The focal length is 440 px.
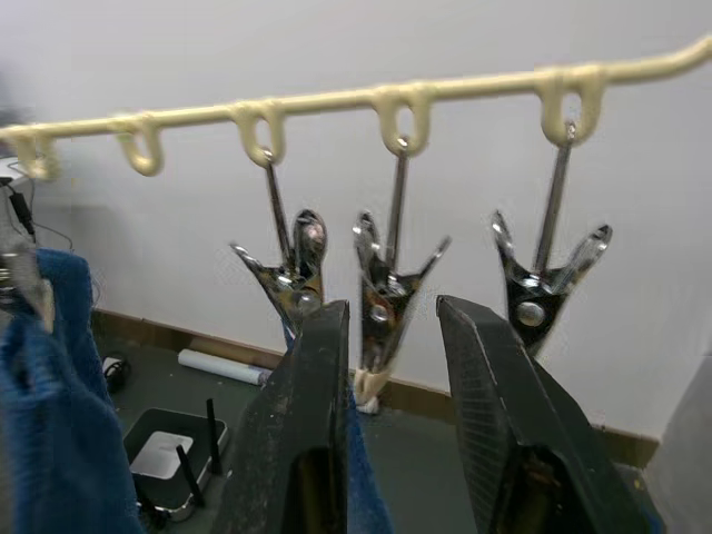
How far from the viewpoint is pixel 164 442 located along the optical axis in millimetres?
965

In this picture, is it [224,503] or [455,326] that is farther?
[455,326]

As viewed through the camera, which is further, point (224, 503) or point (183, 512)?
point (183, 512)

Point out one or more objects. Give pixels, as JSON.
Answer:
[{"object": "small metal clips", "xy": [384, 290]}]

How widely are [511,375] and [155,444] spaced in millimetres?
1085

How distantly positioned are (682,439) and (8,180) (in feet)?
4.58

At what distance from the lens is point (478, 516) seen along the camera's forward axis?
7.5 centimetres

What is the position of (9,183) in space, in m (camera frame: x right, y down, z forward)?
(-0.677, -0.156, 0.835)

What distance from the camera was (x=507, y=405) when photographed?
0.213ft

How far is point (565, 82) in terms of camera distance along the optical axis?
0.16 metres

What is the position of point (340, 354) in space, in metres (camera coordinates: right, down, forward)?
(-0.003, 0.016, 0.076)

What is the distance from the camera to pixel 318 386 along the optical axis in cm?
6.9

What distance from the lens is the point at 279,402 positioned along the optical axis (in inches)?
2.66

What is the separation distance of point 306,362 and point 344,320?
0.02 metres

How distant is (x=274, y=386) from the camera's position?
7.1cm

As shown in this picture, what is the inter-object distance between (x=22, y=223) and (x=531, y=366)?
1080 millimetres

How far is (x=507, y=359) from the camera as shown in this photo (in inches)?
2.85
